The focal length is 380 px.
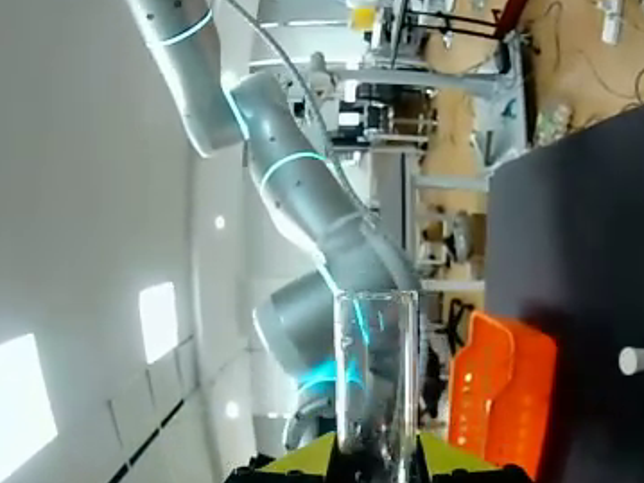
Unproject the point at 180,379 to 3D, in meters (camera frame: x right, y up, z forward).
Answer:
(-1.414, -1.283, 3.357)

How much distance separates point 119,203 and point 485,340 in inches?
105.69

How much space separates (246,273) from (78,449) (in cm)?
368.3

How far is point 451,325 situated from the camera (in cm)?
298.2

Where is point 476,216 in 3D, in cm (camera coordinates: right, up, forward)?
(91.5, 16.7, 215.5)

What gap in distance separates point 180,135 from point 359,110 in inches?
104.16

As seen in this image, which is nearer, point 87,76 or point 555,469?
point 555,469

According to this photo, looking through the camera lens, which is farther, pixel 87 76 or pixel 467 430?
pixel 87 76

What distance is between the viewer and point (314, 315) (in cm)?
39.4

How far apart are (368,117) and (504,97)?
9.173ft

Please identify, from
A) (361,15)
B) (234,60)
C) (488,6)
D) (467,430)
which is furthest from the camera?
(234,60)

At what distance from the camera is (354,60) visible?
17.063ft

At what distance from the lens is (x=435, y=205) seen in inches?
154.54

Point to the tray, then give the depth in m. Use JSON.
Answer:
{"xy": [499, 392], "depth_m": 0.348}

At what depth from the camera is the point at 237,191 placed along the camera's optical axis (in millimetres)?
5213

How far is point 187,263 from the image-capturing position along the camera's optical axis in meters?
3.762

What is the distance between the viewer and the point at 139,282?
276.7 centimetres

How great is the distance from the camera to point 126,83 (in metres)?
2.428

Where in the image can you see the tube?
(374, 374)
